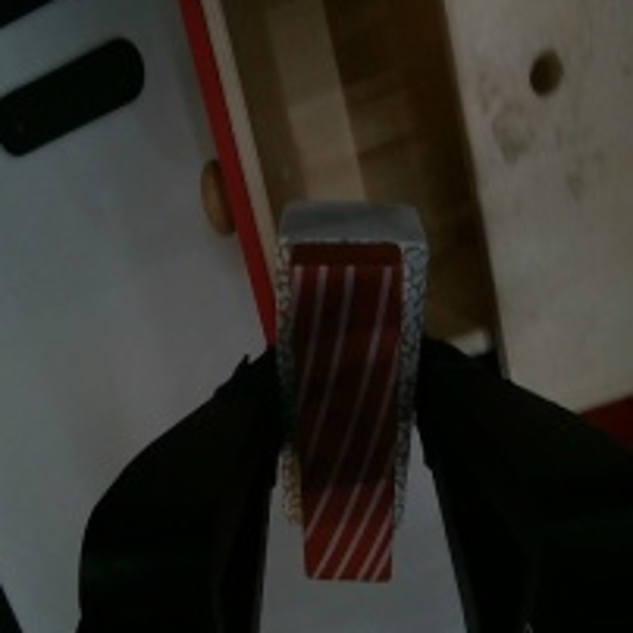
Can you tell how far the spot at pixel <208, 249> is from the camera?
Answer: It's about 0.251 m away.
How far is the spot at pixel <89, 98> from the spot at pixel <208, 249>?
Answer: My estimate is 0.078 m.
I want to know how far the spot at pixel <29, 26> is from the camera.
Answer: 0.231 m, roughly.
